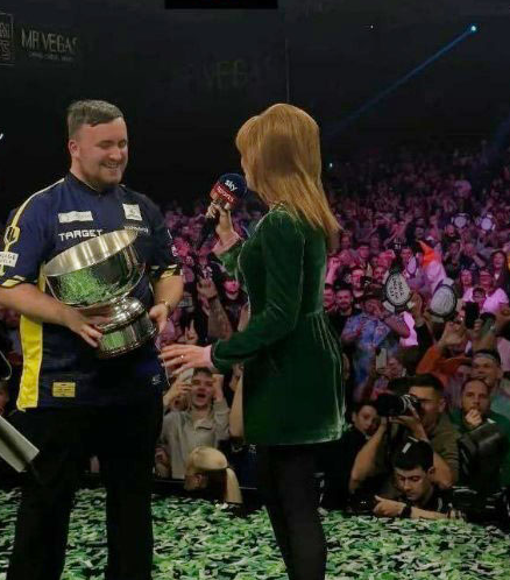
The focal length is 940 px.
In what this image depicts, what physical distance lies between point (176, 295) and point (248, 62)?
4.99m

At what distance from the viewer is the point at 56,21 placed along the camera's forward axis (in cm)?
670

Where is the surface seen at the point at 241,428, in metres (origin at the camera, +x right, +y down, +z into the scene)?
(-0.03, 0.32, 2.21)

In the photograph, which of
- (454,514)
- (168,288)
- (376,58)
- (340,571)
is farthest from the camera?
(376,58)

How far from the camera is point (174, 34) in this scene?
22.7 ft

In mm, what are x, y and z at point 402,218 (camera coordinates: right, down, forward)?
(1096, -534, 7021)

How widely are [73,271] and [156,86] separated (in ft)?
16.6

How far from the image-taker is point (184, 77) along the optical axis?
7.73 metres

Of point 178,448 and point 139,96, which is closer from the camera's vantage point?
point 178,448

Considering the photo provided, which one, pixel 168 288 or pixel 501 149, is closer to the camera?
pixel 168 288

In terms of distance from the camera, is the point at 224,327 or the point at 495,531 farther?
the point at 224,327

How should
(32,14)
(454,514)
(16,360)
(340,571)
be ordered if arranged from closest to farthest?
(340,571)
(454,514)
(16,360)
(32,14)

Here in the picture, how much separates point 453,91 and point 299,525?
24.1ft

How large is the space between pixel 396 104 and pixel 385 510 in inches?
183

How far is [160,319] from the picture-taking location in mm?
2411

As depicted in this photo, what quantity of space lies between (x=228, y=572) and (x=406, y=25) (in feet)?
19.3

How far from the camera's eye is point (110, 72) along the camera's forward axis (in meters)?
7.58

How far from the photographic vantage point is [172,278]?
104 inches

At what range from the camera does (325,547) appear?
2.15 meters

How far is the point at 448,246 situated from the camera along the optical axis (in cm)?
641

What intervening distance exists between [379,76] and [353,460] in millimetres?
7901

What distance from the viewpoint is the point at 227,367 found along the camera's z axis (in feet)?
6.99

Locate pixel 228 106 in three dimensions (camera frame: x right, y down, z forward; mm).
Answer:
(-204, -1427, 7253)
